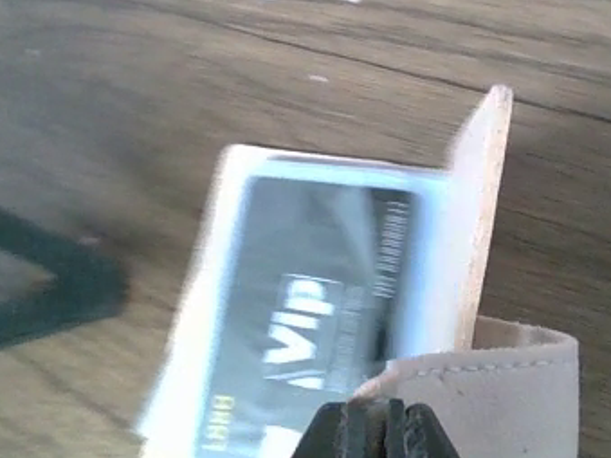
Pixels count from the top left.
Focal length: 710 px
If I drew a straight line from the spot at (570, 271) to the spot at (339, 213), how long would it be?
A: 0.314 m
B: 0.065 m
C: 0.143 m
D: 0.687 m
B: 0.065 m
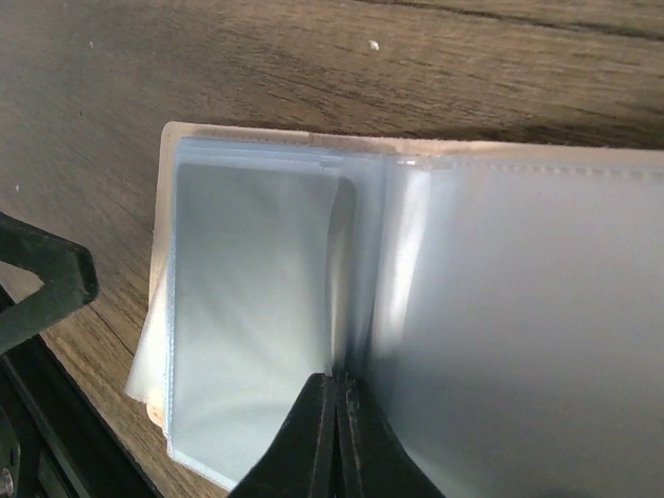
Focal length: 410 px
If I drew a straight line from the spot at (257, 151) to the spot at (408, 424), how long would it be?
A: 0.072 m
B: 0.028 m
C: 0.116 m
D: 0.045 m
A: 0.072 m
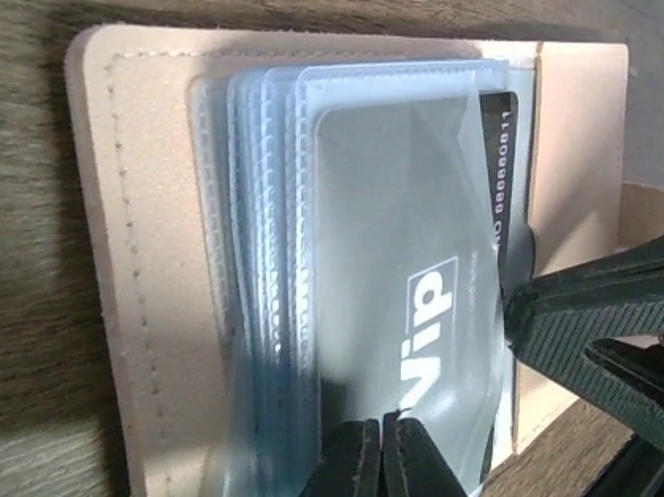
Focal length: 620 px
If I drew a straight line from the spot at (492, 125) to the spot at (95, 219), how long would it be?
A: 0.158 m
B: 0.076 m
B: 0.076 m
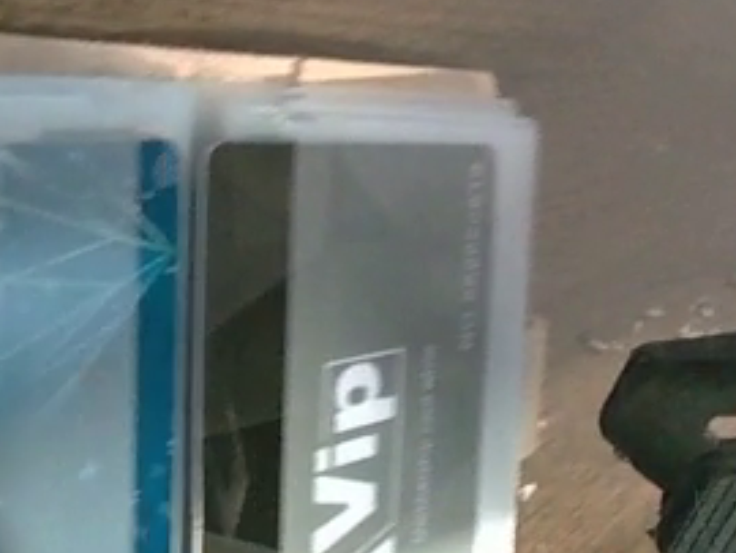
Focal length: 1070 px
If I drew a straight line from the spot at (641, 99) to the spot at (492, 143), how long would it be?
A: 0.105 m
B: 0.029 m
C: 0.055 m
A: 0.105 m
